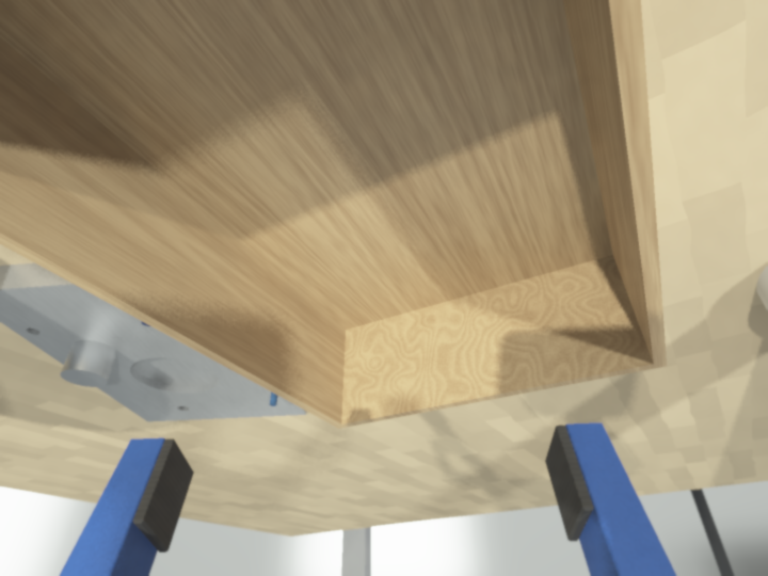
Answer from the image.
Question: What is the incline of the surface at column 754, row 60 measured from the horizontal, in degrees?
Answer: 0

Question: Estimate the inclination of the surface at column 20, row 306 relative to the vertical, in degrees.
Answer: 90

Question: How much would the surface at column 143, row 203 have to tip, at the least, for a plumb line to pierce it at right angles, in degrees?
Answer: 90

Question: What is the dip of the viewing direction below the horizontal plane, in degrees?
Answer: 35

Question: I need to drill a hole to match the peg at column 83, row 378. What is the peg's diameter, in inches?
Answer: 0.9

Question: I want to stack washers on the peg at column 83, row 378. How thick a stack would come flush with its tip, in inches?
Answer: 0.7

